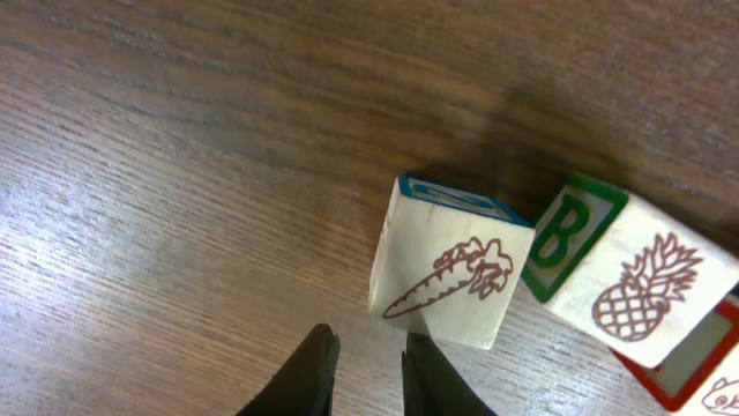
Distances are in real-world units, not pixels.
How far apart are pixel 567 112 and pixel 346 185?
0.206 ft

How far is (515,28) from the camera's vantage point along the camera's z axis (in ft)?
0.312

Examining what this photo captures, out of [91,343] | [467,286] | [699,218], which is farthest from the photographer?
[91,343]

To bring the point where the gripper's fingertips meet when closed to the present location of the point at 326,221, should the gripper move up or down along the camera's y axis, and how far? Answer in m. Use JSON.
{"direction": "up", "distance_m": 0.031}

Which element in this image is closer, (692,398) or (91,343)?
(692,398)

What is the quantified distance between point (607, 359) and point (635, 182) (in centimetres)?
5.7

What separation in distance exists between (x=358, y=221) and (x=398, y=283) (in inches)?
1.22

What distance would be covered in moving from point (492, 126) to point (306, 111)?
0.167 feet

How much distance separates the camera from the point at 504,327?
0.117 metres

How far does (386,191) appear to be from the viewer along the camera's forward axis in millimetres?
108

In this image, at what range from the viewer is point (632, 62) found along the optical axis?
95 mm

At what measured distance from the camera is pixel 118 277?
12.0 cm

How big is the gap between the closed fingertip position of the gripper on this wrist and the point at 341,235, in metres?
0.032

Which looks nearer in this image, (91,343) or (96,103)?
(96,103)

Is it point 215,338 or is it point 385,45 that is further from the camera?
point 215,338

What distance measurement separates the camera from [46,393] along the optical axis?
13.4 centimetres

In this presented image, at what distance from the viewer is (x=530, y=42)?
3.77 inches

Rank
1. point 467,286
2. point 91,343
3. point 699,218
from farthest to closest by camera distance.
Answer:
point 91,343 → point 699,218 → point 467,286

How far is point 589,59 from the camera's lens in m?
0.096

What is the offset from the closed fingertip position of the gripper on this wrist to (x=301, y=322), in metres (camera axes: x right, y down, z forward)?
(-0.020, 0.002, 0.025)

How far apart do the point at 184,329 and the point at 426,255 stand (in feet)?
0.294

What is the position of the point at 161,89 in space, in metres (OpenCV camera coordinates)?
(-0.058, -0.033, 0.104)

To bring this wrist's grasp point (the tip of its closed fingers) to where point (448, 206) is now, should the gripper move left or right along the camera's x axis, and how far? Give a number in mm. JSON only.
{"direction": "right", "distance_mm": 18}

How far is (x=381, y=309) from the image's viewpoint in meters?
0.086

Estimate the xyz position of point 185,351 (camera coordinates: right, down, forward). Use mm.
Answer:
(-61, 49, 126)

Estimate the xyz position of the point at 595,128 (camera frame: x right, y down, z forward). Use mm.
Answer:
(62, -21, 100)
